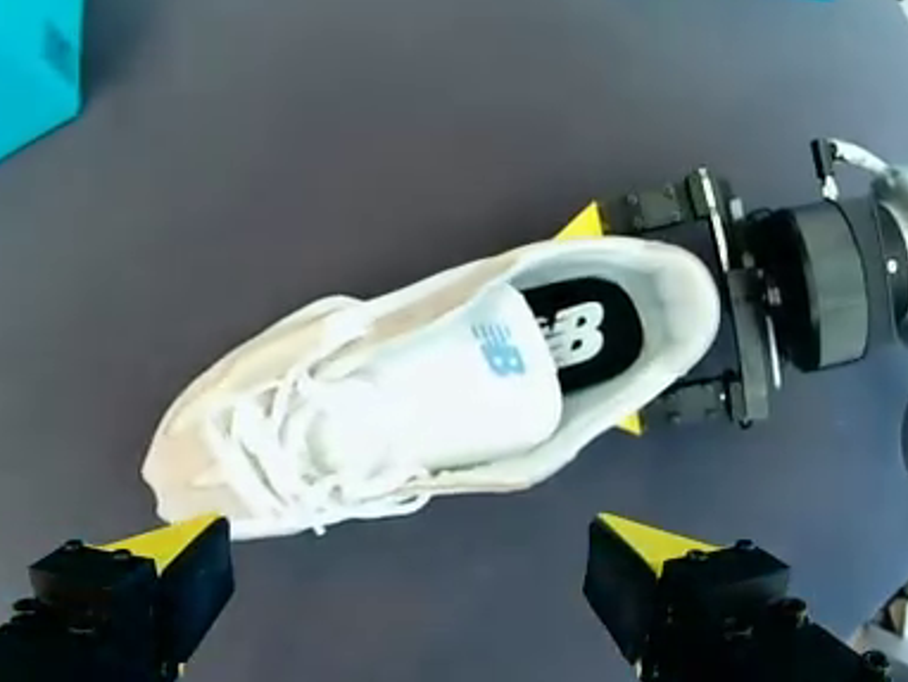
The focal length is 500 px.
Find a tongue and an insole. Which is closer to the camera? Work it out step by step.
Tongue: at (467, 393), depth ≈ 19.1 cm
Insole: at (588, 314), depth ≈ 25.0 cm
Compare the depths: 19.1 < 25.0
Closer to the camera: tongue
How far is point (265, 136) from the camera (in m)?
0.292
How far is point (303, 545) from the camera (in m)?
0.276
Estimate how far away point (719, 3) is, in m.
0.321
